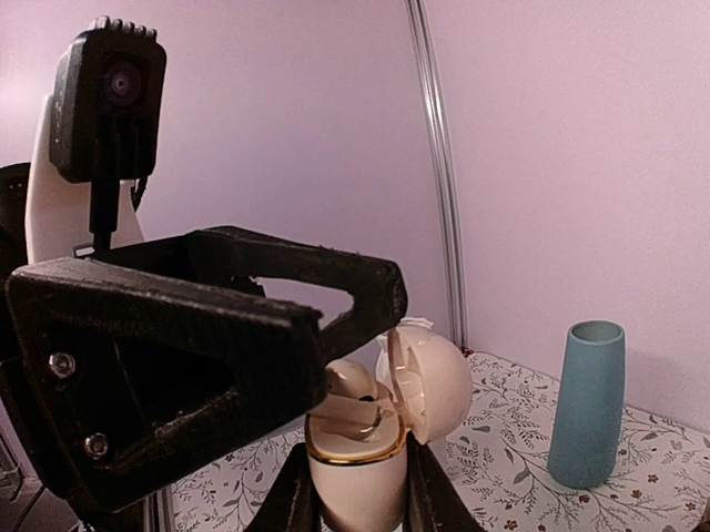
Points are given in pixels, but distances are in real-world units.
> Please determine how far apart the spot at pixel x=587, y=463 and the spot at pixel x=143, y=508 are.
0.631 meters
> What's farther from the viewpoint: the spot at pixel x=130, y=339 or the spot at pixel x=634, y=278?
the spot at pixel x=634, y=278
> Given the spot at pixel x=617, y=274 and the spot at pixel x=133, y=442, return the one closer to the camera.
the spot at pixel x=133, y=442
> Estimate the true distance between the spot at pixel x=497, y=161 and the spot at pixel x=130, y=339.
0.727 meters
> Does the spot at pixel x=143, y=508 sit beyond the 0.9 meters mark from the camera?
no
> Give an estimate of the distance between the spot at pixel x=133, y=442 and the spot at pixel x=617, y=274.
0.644 meters
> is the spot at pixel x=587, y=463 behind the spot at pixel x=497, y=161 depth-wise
no
